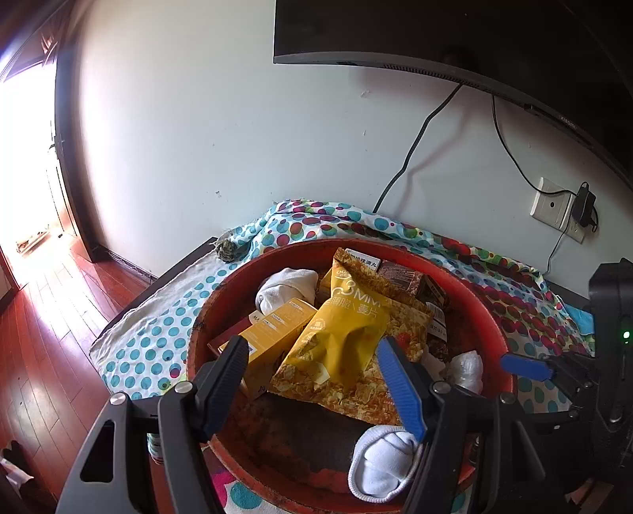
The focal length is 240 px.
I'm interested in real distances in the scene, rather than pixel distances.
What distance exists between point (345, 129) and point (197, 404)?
1.562ft

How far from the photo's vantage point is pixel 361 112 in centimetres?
37.2

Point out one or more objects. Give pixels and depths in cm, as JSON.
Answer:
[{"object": "yellow carton", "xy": [273, 336], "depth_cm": 18.6}, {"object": "rolled white sock", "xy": [380, 467], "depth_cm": 11.2}]

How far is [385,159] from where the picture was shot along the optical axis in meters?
0.409

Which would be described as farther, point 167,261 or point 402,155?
point 167,261

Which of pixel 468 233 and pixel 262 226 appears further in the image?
pixel 262 226

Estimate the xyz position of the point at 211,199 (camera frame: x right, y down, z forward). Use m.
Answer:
(-0.288, -0.213, 0.630)

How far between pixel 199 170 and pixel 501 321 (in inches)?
30.20

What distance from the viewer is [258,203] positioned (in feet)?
1.898

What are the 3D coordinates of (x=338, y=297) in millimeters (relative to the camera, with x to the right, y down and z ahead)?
(20, 19, 191)

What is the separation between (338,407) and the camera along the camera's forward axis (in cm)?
16.5

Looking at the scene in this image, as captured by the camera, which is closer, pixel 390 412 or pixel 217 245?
pixel 390 412

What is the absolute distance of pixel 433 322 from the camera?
0.221 meters

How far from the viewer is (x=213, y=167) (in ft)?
1.866

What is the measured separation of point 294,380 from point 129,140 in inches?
40.41

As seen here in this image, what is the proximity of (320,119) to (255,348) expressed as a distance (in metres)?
0.433

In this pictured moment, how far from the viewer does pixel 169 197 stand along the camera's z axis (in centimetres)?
70.4

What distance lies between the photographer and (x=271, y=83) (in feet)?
1.282
